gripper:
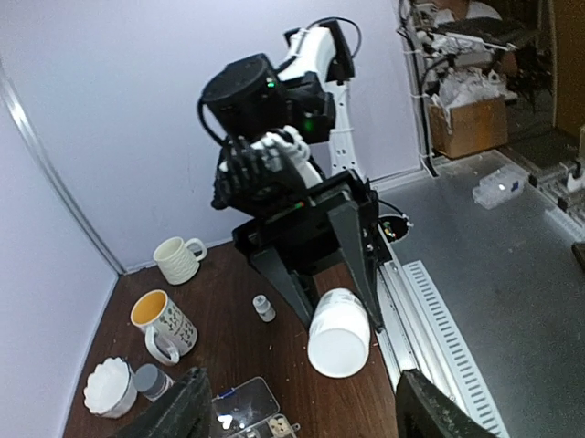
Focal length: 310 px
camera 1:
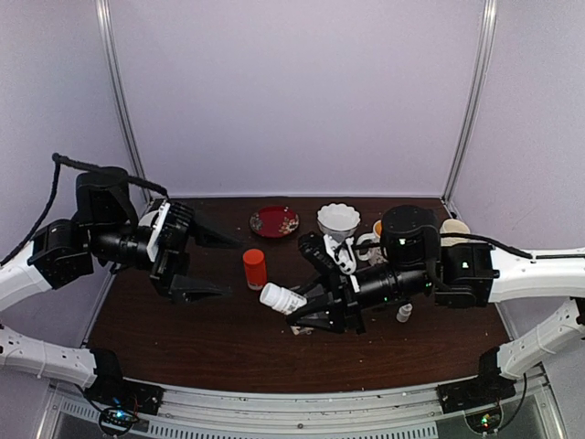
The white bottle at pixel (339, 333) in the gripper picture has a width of 0.030 m.
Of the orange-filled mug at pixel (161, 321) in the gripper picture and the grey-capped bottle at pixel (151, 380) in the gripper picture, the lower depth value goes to the grey-capped bottle.
